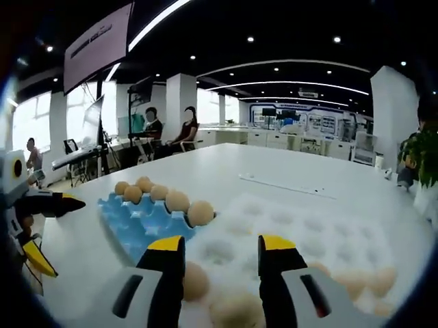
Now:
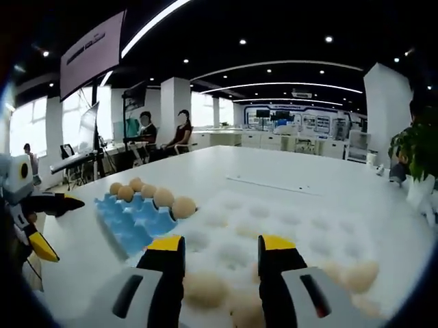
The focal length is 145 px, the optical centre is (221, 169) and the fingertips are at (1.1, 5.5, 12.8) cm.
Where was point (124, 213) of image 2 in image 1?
[132, 218]
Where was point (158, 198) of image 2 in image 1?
[170, 201]
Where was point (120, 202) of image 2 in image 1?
[127, 204]
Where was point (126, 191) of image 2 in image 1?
[133, 192]
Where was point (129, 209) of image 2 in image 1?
[138, 213]
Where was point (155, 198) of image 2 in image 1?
[166, 201]
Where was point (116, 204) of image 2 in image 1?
[122, 207]
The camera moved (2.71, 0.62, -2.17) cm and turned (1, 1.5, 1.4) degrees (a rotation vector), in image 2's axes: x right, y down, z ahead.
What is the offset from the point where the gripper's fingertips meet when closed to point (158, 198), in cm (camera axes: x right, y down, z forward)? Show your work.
Same point in image 1: (170, 201)
Lens distortion: small
Corrected for the turn = (170, 201) rotated by (-1, -1.5, -1.4) degrees = (166, 205)
Shift in x = 166 − 158 = 8 px, too small to triangulate
Estimated depth ≈ 24.7 cm
Right of the camera ≈ -11.7 cm
Down from the camera ≈ 5.4 cm
From the fingertips = (right, down, depth) − fingertips = (-11.7, 5.4, 24.7) − (1.1, 5.5, 12.8) = (-12.8, -0.1, 11.9) cm
Is that point where the fingertips would close? no
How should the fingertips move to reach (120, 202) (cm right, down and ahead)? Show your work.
Same point in image 1: (127, 204)
Lens distortion: too large to triangulate
Estimated depth ≈ 23.2 cm
Right of the camera ≈ -20.0 cm
Down from the camera ≈ 6.6 cm
From the fingertips = (right, down, depth) − fingertips = (-20.0, 6.6, 23.2) − (1.1, 5.5, 12.8) = (-21.1, 1.1, 10.4) cm
Is that point where the fingertips would close? no
